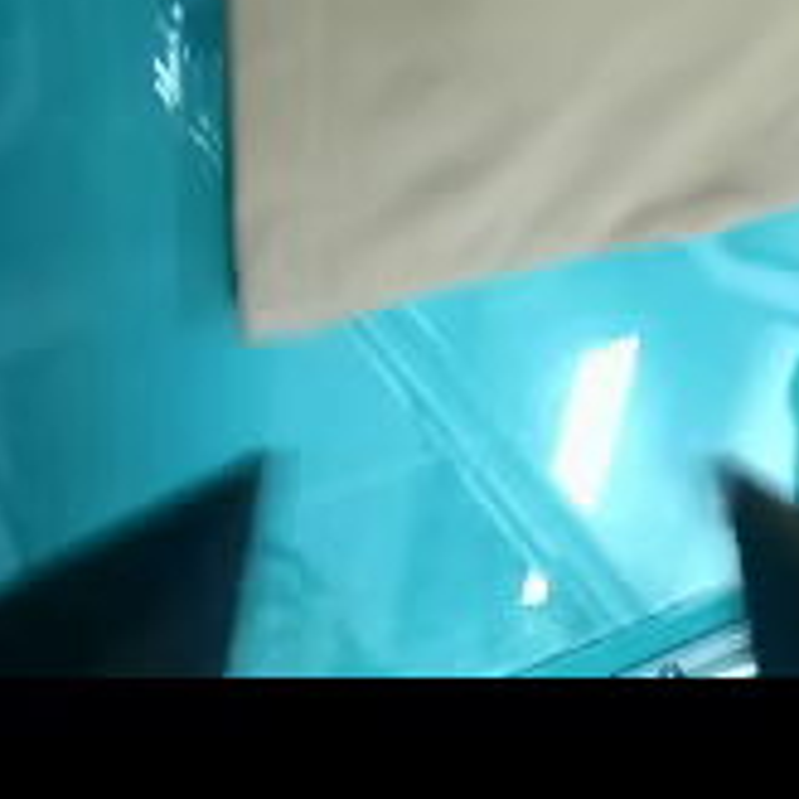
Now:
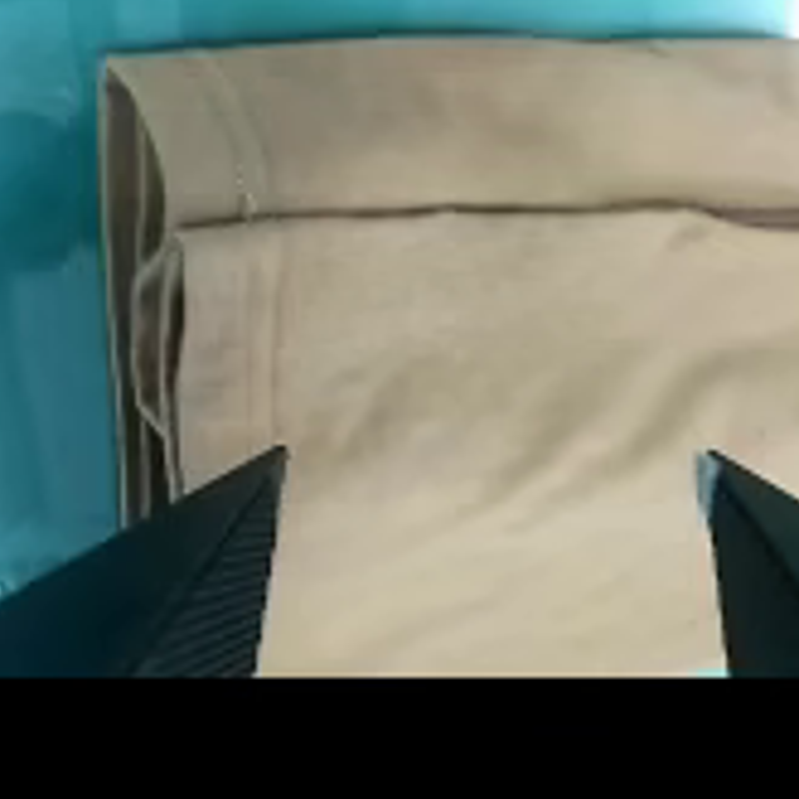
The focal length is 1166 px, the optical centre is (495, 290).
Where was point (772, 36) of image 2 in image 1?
out of view
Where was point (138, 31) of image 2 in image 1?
out of view
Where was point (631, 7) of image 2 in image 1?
out of view
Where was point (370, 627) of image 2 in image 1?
out of view
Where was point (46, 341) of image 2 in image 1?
out of view
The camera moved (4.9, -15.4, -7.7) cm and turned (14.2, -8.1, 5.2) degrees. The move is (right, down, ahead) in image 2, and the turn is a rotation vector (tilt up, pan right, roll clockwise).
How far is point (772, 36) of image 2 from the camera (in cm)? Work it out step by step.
Same point in image 1: out of view, so can't triangulate
Depth ≈ 30.1 cm
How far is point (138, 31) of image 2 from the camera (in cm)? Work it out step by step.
Same point in image 1: out of view, so can't triangulate
Depth ≈ 24.1 cm
